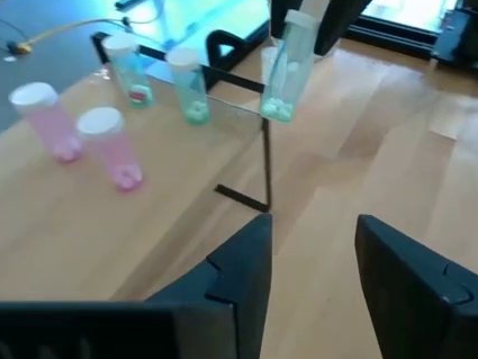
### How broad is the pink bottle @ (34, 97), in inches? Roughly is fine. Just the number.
1

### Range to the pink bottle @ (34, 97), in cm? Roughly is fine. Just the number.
26

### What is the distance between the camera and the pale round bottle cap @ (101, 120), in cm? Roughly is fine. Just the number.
24

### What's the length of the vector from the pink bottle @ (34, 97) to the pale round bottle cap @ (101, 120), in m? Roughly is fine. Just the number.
0.06

